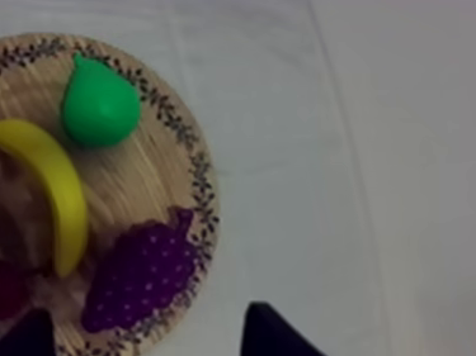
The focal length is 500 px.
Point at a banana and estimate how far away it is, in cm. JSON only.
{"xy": [17, 134], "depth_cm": 38.3}
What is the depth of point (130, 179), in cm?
44.5
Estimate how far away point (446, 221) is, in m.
0.486
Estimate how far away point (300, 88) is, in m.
0.527
